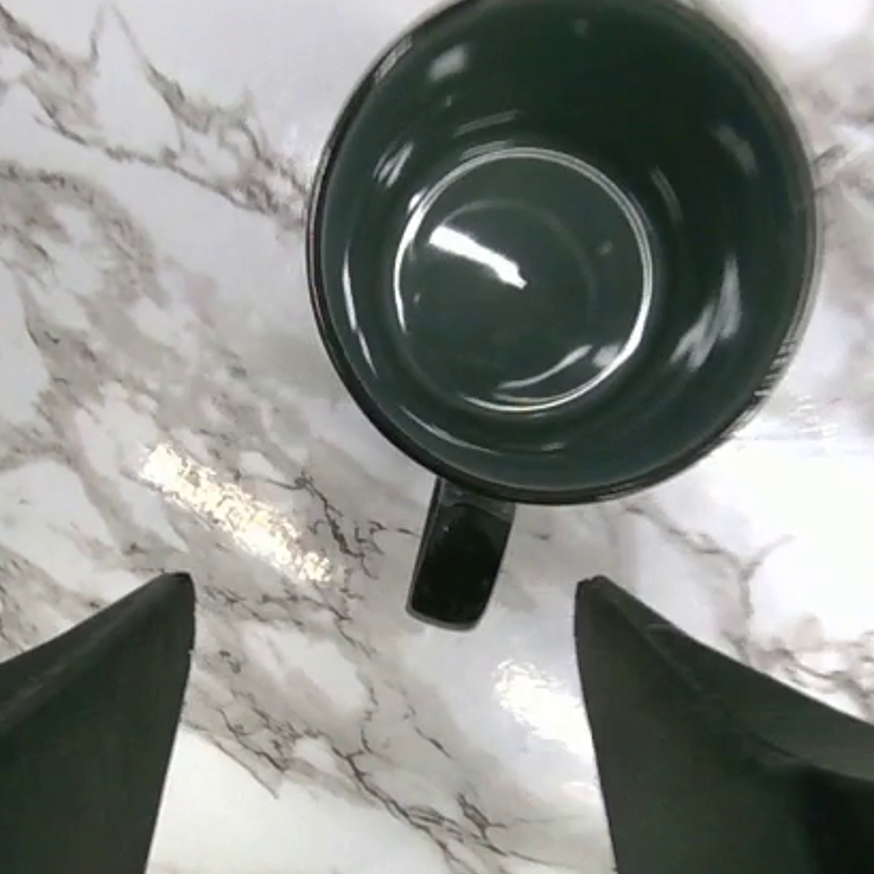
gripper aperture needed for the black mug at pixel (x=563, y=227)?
9.0 cm
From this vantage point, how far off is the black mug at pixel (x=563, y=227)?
22.2 cm
